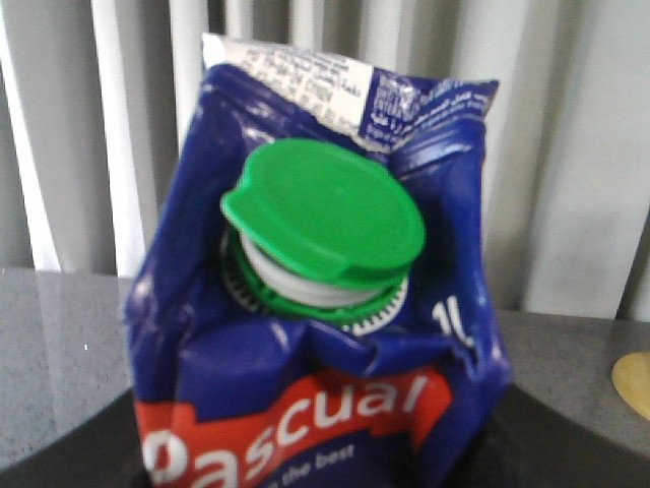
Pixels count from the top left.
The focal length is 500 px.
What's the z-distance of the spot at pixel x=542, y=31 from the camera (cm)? 51.5 centimeters.
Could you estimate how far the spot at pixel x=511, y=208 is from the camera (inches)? 23.5 inches.
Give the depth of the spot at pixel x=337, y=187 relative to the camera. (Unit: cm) 7.4 centimeters.
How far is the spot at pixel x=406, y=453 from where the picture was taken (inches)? 3.2 inches.
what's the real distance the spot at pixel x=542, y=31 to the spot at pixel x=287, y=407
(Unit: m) 0.548 meters.
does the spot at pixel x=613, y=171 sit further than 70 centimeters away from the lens No.
